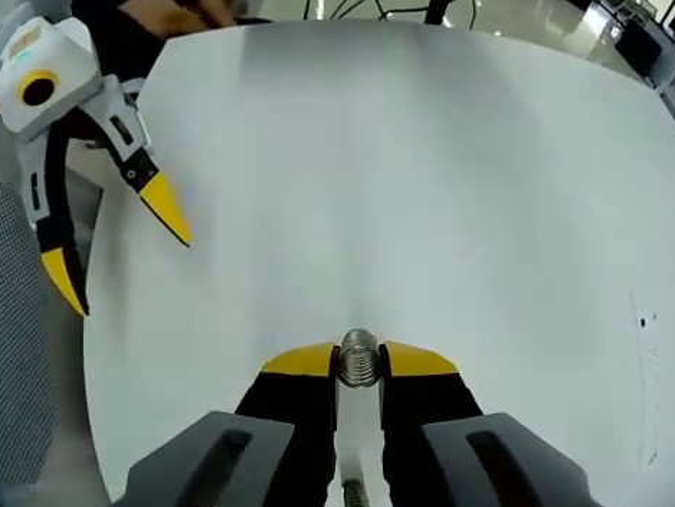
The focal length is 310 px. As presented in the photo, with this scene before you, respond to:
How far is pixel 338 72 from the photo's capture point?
305mm

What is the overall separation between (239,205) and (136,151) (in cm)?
10.4

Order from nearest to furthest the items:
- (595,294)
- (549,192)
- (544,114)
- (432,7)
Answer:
1. (595,294)
2. (549,192)
3. (544,114)
4. (432,7)

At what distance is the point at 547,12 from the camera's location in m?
1.99

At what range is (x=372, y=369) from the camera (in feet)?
0.36

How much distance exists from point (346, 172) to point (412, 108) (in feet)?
0.37

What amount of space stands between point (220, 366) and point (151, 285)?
0.291 ft

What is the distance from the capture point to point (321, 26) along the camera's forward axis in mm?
338

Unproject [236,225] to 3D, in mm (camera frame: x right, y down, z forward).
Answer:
(-83, -22, 241)

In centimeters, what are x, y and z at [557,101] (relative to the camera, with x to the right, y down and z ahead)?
(32.4, -21.0, 31.8)

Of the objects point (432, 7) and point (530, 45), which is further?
point (432, 7)

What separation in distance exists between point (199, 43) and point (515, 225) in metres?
0.46

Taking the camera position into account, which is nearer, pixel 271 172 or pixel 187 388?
pixel 187 388

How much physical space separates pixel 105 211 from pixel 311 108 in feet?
0.78

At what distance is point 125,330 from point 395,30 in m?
0.48

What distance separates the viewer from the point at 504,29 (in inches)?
65.21

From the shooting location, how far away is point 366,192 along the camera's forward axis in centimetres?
25.5

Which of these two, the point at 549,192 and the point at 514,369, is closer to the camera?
the point at 514,369

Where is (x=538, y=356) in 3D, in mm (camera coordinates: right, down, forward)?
(170, 96, 211)

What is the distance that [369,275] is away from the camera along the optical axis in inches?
9.14

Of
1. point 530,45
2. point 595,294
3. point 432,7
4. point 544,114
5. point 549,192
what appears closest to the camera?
point 595,294

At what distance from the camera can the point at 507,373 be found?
207 mm

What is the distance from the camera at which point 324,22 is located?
1.123 ft
